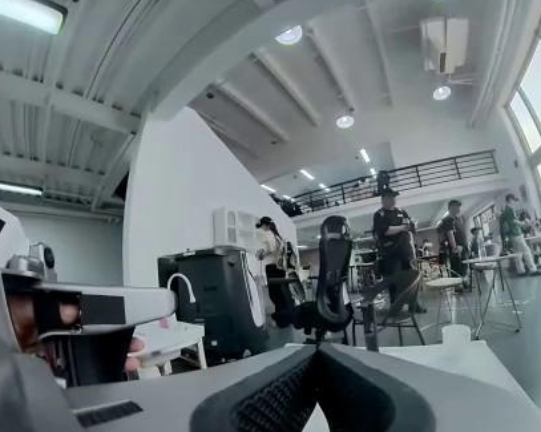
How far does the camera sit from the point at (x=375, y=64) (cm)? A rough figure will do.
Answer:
around 447 cm
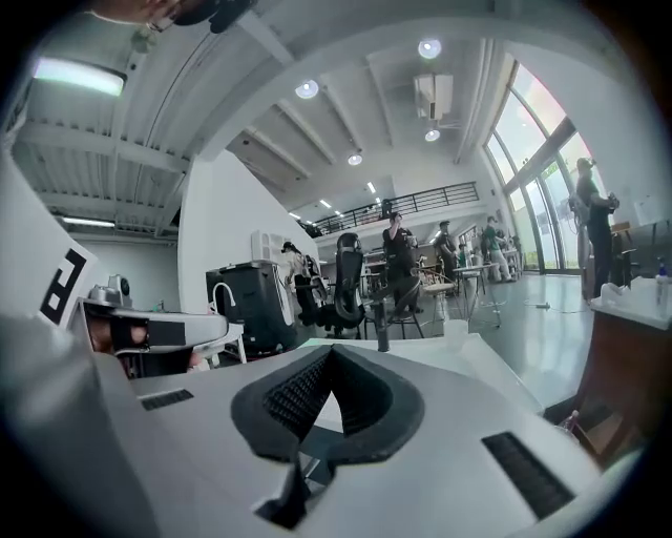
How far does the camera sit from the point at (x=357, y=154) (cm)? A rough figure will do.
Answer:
around 498 cm
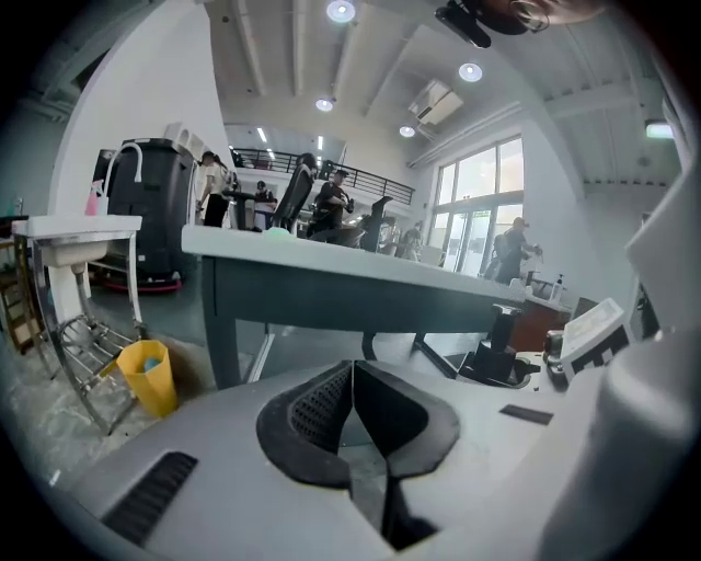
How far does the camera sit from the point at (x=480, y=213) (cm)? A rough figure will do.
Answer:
around 369 cm
